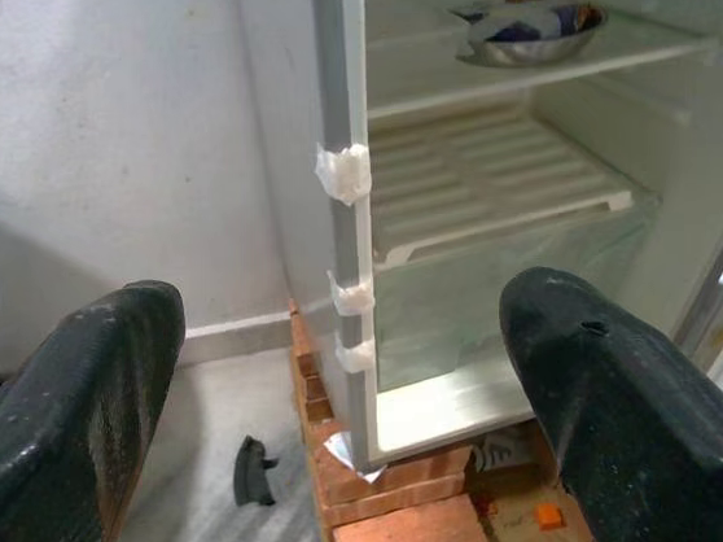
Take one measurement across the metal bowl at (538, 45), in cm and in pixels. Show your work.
Actual size ≈ 11.7 cm
Edge pixels: (470, 62), (596, 31)
Size in the image = √((596 - 470)² + (62 - 31)²) = 130 px
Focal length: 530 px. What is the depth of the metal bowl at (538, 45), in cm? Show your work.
Depth = focal length × actual size / size in the image = 530 × 11.7 / 130 = 47.7 cm
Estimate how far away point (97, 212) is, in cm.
87.0
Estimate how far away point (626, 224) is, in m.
0.62
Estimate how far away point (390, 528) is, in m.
0.75
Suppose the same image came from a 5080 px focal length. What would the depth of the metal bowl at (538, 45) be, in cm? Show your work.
Depth = focal length × actual size / size in the image = 5080 × 11.7 / 130 = 457.2 cm
